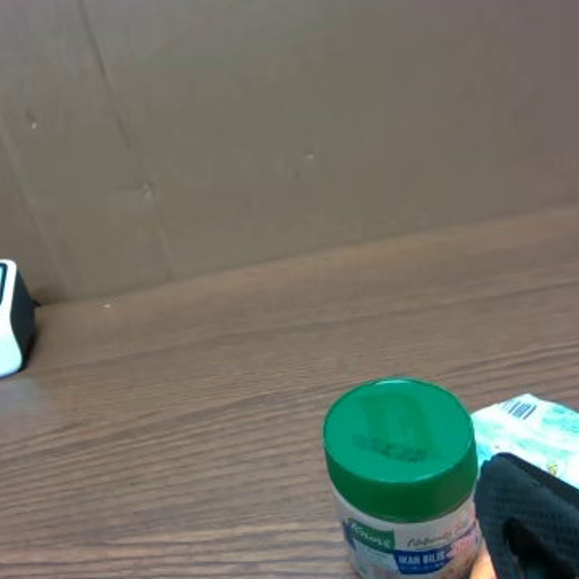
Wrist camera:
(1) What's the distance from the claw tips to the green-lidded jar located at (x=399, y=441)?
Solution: 151 millimeters.
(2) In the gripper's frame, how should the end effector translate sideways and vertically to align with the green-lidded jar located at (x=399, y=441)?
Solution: Right: 71 millimeters and down: 82 millimeters.
